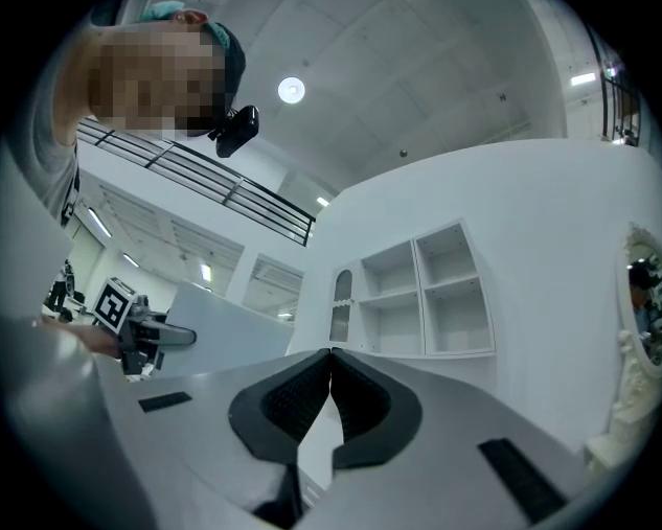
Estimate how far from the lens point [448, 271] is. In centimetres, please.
I'd estimate 84.4 centimetres.

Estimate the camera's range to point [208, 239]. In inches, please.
Roughly 88.6 inches from the viewpoint.

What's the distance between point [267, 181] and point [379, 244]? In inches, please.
They're about 118.1 inches apart.

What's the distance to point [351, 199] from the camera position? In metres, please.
That's 2.284 metres.

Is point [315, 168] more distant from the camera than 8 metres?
No

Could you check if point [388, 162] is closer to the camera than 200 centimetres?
No

